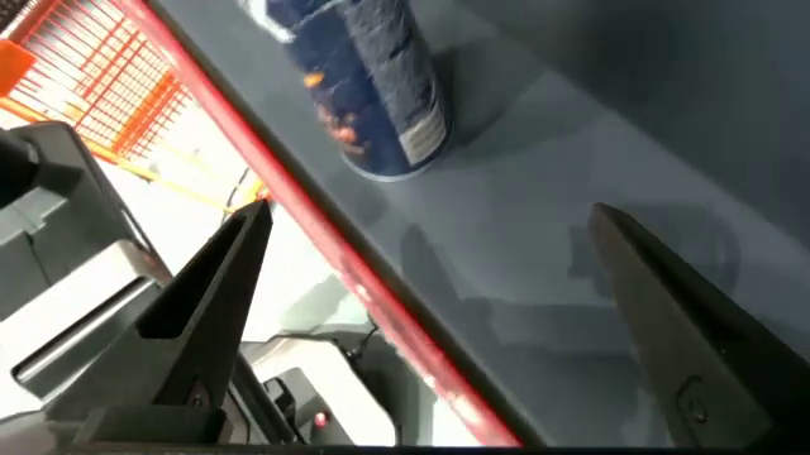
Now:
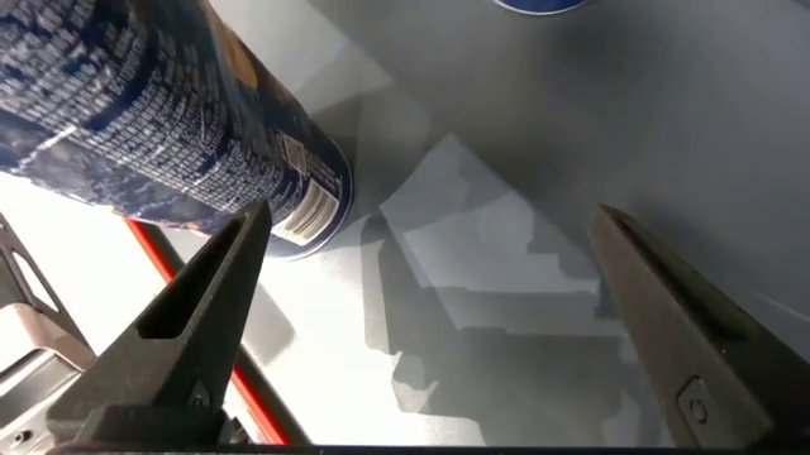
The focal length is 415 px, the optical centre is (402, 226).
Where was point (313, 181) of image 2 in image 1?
[435, 100]
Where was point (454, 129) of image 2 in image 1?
[540, 70]
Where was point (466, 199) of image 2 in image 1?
[553, 125]
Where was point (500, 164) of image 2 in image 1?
[582, 96]
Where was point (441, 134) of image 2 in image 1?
[528, 75]
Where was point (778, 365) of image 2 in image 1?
on the gripper
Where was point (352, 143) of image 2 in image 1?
[451, 86]
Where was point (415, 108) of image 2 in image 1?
[505, 55]
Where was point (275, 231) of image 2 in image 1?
[405, 140]
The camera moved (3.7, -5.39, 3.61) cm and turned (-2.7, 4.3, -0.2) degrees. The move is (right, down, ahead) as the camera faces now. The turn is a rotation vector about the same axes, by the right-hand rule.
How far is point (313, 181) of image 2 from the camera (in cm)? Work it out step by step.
Match in image 1: (435, 100)
Lens distortion: small
With the camera's turn undone = (435, 100) rotated by (2.7, -4.3, 0.2) degrees = (405, 79)
Disparity in y = 79 - 181 = -102 px
Pixels from centre = 79 - 226 = -147 px
Depth = (focal length * move down - pixels from centre * move ahead) / disparity = (415 * (-5.39) - (-147) * 3.61) / (-102) = (-2236.85 - (-530.67)) / (-102) = -1706.18 / (-102) = 16.7 cm
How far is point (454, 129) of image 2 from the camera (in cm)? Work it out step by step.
Match in image 1: (540, 70)
Lens distortion: small
With the camera's turn undone = (540, 70) rotated by (2.7, -4.3, 0.2) degrees = (509, 51)
Disparity in y = 51 - 129 = -78 px
Pixels from centre = 51 - 226 = -175 px
Depth = (focal length * move down - pixels from centre * move ahead) / disparity = (415 * (-5.39) - (-175) * 3.61) / (-78) = (-2236.85 - (-631.75)) / (-78) = -1605.1 / (-78) = 20.6 cm
